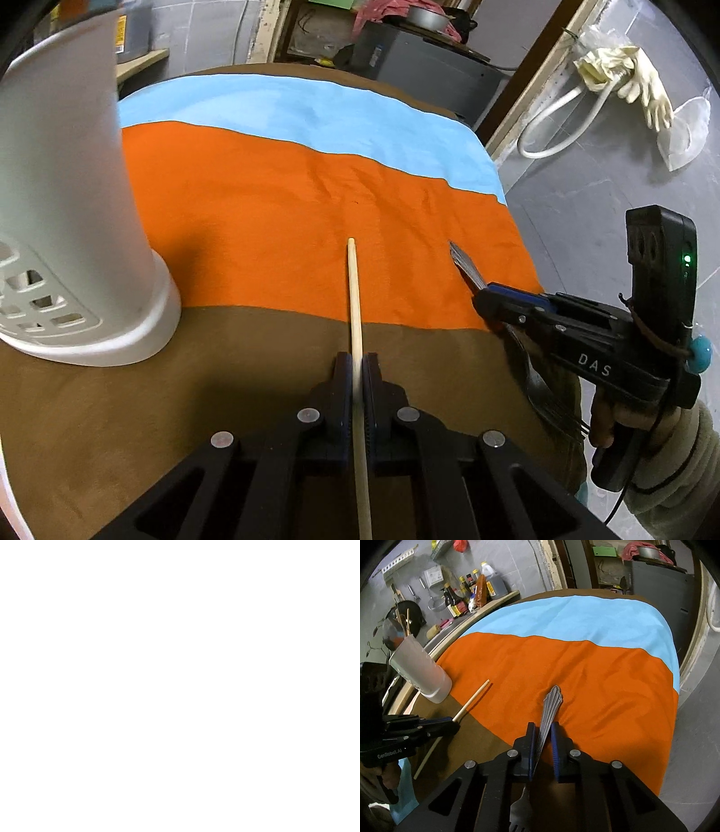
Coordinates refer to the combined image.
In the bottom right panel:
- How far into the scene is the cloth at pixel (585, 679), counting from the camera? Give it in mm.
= 143
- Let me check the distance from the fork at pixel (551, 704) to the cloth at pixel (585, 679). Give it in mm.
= 46
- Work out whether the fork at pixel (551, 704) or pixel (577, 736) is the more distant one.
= fork at pixel (551, 704)
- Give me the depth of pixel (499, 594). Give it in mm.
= 569
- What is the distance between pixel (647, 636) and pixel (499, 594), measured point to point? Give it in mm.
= 711
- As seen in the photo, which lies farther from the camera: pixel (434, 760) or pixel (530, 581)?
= pixel (530, 581)
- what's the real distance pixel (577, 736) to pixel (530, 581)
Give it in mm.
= 725
